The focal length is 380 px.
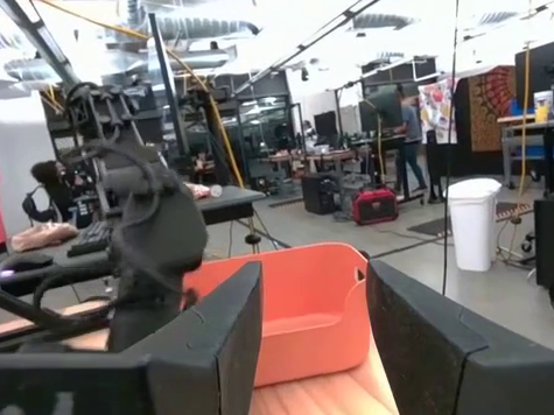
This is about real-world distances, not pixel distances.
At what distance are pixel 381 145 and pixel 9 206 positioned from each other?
4.423m

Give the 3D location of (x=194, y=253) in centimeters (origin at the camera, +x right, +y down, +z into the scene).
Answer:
(-6.5, 3.6, 29.8)

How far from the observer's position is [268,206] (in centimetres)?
594.2

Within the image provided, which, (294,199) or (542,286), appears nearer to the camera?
(542,286)

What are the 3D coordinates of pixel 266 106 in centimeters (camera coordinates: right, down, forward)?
(-15.5, -149.2, 558.5)

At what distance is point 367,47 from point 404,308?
5919mm

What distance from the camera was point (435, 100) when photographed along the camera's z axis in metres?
4.595

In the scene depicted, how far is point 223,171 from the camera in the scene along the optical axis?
1480 mm

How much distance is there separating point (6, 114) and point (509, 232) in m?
5.435

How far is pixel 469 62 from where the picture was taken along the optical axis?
523.7cm

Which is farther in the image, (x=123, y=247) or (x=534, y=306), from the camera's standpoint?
(x=534, y=306)

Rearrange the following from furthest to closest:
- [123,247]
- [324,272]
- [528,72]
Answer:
[528,72], [324,272], [123,247]

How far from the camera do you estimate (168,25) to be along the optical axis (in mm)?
4538

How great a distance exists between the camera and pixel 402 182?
473.7 centimetres

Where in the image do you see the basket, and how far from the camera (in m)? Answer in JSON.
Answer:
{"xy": [309, 302], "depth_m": 0.600}

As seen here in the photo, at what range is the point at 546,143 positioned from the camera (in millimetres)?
2773

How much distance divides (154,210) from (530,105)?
317.6 cm

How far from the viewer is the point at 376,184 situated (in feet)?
15.464
